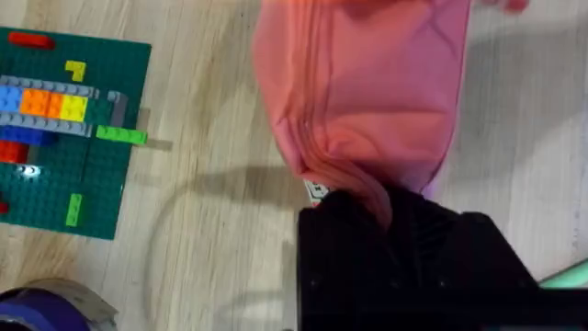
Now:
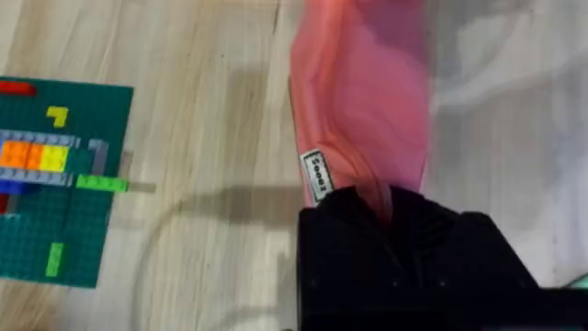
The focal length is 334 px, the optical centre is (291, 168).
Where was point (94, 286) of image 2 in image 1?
[111, 238]
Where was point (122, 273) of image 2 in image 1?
[139, 227]
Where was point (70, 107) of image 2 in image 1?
[87, 61]
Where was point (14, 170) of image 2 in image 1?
[34, 118]
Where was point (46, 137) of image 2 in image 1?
[66, 87]
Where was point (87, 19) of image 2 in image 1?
out of view
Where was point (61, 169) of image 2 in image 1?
[80, 119]
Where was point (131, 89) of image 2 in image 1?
[149, 46]
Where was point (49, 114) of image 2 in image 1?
[67, 67]
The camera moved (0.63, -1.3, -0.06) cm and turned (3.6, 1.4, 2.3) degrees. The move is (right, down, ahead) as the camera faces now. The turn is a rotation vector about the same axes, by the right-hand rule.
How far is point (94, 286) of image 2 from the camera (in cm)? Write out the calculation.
Same point in image 1: (111, 238)
Lens distortion: small
With the camera's turn undone = (111, 238) rotated by (-3.6, -1.4, -2.3) degrees = (101, 269)
Parallax in y = 269 - 286 = -17 px
Pixels from centre = 269 - 168 = 101 px
Depth = (focal length · move down - pixels from centre · move ahead) / parallax = (334 · (-1.3) - 101 · (-0.06)) / (-17) = (-434.2 - (-6.06)) / (-17) = -428.14 / (-17) = 25.2 cm
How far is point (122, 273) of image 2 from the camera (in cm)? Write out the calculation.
Same point in image 1: (139, 227)
Lens distortion: small
With the camera's turn undone = (139, 227) rotated by (-3.6, -1.4, -2.3) degrees = (130, 256)
Parallax in y = 256 - 273 = -17 px
Pixels from centre = 256 - 168 = 88 px
Depth = (focal length · move down - pixels from centre · move ahead) / parallax = (334 · (-1.3) - 88 · (-0.06)) / (-17) = (-434.2 - (-5.28)) / (-17) = -428.92 / (-17) = 25.2 cm
